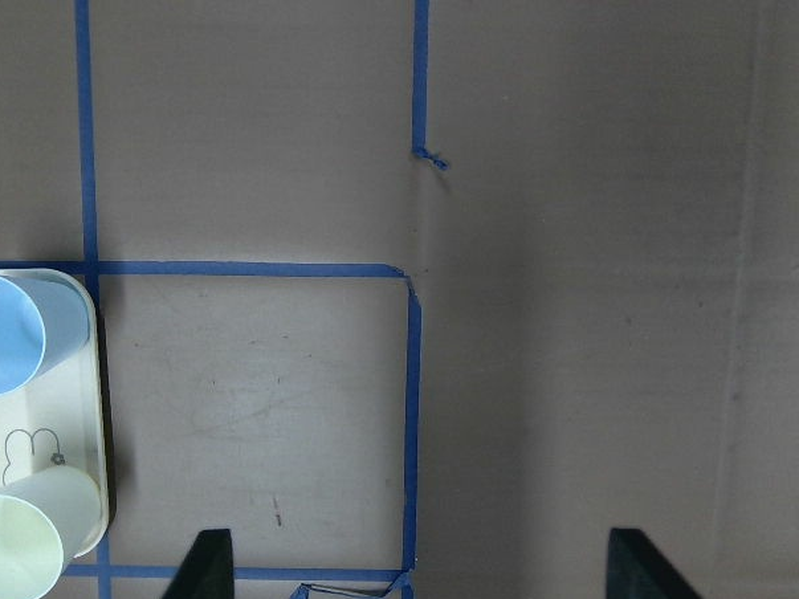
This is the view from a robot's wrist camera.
Identify whether the cup seen at 17,536 is left or right of the gripper in the image.
left
What is the depth gap between the gripper fingertips and the cup seen at 17,536, along the approach direction only? No need to be exact. Say it as you would aloud.
twenty-eight centimetres
